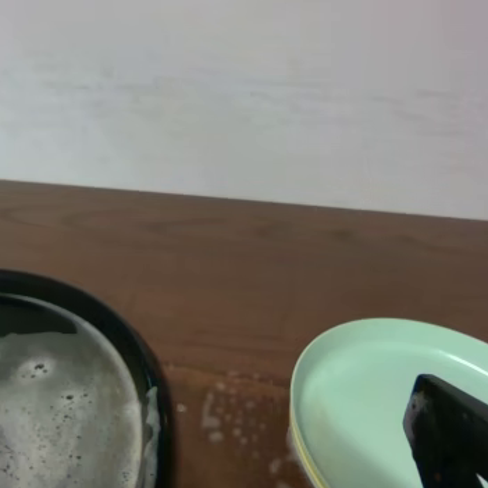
fingertips to the plate seen at (364, 360) under 20cm? (Y/N) -> N
